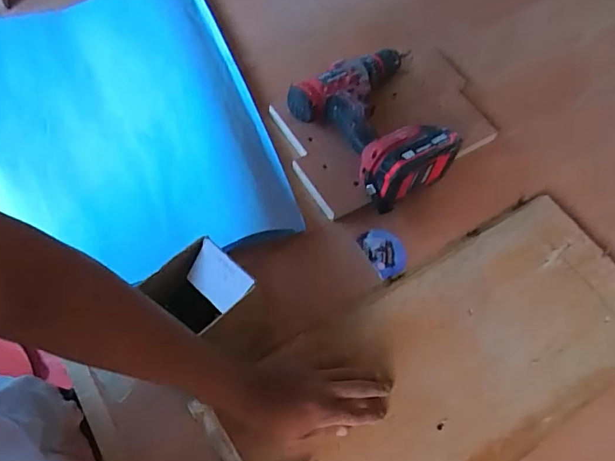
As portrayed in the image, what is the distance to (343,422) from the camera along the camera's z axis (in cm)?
46.4

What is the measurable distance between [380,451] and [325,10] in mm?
761

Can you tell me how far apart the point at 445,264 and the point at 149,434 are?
0.414m

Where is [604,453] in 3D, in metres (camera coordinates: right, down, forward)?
(0.354, 0.268, 0.551)

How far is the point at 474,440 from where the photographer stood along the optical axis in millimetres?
496

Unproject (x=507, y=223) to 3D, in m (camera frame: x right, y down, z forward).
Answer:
(0.264, -0.006, 0.635)

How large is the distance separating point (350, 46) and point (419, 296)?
1.777ft

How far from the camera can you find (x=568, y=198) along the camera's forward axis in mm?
701

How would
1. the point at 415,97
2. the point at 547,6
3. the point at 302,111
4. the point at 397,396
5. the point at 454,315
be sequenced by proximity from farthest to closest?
the point at 547,6 > the point at 415,97 > the point at 302,111 > the point at 454,315 > the point at 397,396

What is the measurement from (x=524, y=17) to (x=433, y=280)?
20.82 inches

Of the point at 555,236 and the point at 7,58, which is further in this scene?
the point at 7,58

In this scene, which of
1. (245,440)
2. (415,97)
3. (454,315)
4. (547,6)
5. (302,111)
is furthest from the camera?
(547,6)

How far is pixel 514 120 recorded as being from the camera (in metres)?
0.740

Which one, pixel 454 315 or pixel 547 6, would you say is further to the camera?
pixel 547 6

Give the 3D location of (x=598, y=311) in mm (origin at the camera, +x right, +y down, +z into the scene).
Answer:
(358, 103, 587)

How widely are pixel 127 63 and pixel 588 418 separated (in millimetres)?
882

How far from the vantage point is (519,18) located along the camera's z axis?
2.777 ft

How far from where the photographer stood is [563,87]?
0.765 m

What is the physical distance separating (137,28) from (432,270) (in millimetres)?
640

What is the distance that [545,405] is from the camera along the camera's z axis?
0.520 m

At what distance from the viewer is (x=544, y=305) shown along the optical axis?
0.588 m

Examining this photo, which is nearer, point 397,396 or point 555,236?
point 397,396

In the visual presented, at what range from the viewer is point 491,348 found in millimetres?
559
